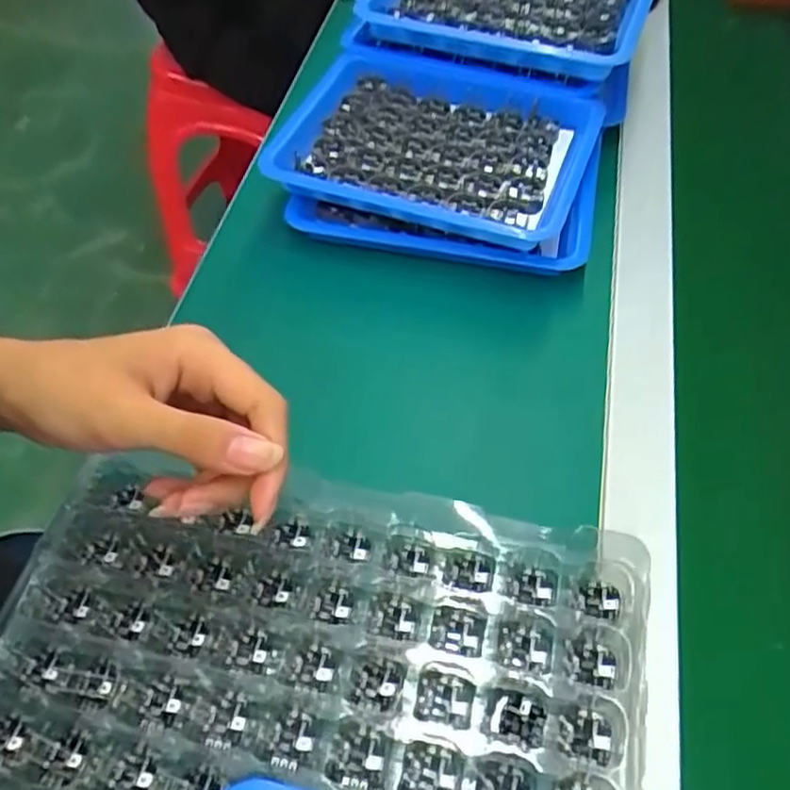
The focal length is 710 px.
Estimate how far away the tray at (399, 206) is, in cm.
54.4
